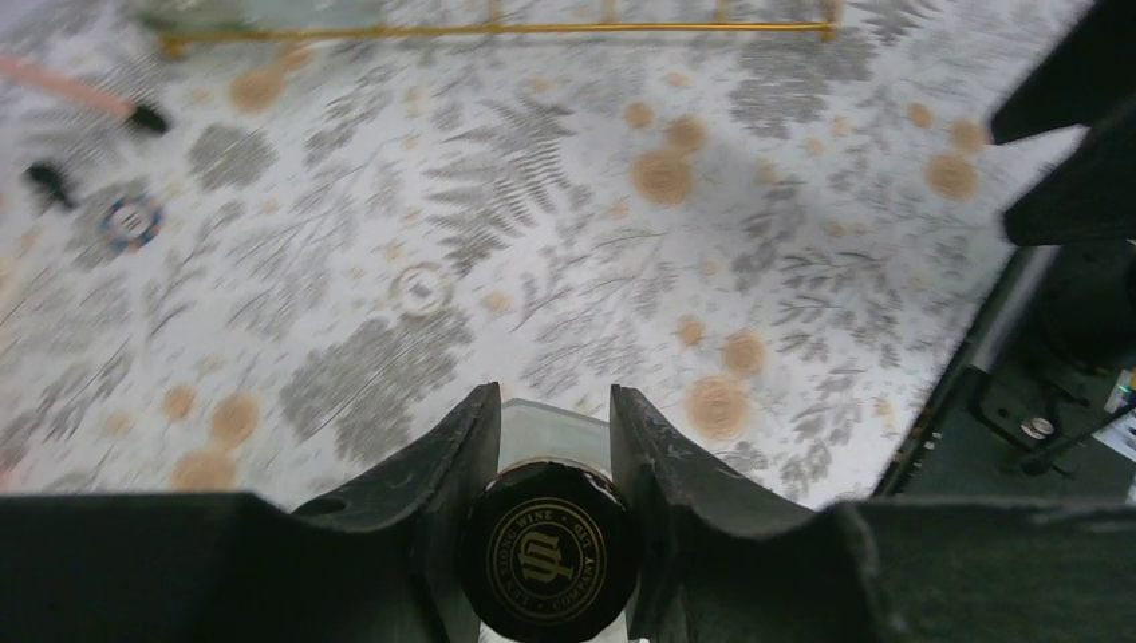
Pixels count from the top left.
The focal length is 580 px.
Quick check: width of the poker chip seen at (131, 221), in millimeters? Roughly 41 millimeters.
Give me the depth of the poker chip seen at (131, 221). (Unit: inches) Roughly 15.6 inches.
